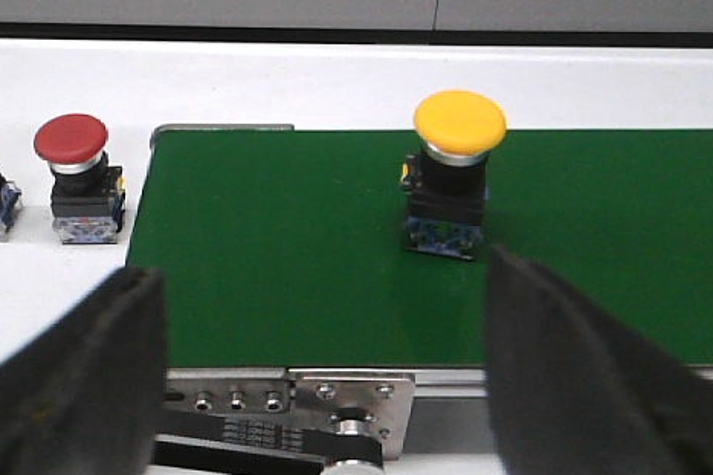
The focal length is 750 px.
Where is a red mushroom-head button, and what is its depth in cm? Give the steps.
Location: (70, 139)
Edge pixels: (35, 138), (107, 138)
Size in the image = 107 - 35 = 72 px
True size ≈ 3.7 cm
Distance = focal length × true size / size in the image = 750 × 3.7 / 72 = 38.5 cm
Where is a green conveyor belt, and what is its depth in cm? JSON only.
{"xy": [678, 228], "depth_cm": 36.5}
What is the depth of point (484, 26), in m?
0.602
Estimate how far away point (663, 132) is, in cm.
41.9
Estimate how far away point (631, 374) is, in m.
0.081
